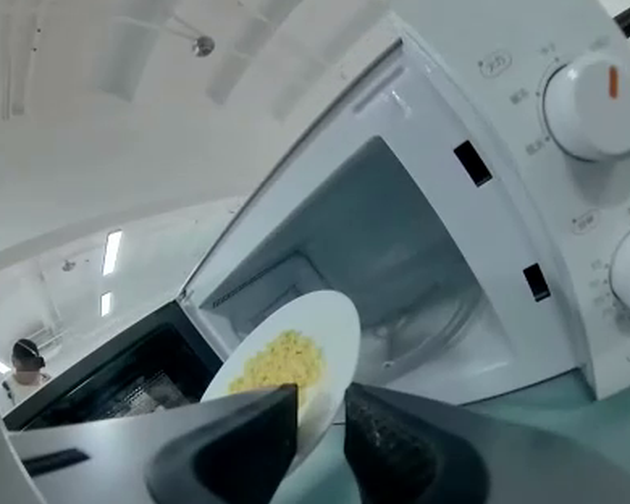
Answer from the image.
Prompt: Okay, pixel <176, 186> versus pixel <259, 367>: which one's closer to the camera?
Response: Pixel <259, 367>

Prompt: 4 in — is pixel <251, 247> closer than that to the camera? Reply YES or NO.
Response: NO

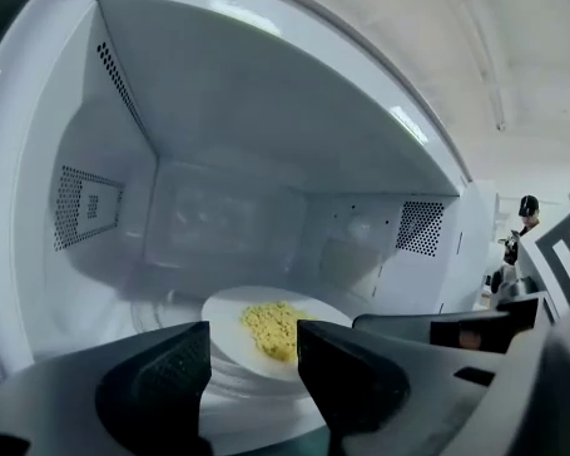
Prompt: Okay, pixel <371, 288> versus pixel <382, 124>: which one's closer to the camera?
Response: Pixel <382, 124>

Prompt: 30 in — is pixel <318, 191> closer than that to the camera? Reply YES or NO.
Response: YES

